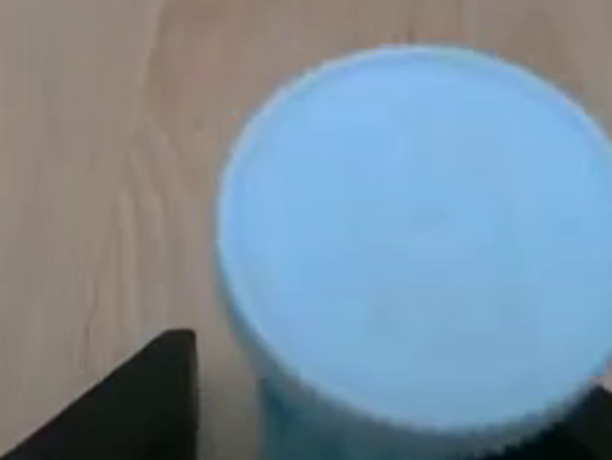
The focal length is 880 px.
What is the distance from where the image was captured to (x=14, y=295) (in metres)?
0.116

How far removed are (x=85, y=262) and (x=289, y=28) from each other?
0.159 ft

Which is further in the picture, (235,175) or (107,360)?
(107,360)

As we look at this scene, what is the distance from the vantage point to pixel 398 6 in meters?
0.139

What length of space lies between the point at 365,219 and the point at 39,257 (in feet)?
0.250

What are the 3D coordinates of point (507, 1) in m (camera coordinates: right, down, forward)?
(0.031, -0.036, 0.140)

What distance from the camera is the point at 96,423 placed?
7.7cm

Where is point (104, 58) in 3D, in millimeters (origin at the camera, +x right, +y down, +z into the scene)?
(-31, -26, 133)

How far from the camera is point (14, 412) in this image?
0.109 metres

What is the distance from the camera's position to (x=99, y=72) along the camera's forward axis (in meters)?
0.132

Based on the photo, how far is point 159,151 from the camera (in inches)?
4.98

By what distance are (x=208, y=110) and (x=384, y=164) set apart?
0.078m

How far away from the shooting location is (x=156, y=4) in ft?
0.453

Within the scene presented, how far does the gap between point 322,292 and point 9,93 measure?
0.094 metres

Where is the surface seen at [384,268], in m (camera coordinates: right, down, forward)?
(0.005, 0.002, 0.053)

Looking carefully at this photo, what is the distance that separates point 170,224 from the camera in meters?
0.121

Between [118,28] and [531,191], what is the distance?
0.096 meters

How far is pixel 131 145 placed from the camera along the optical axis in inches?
4.99

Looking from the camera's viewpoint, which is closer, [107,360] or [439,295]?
[439,295]

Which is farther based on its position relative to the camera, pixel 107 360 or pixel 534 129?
pixel 107 360
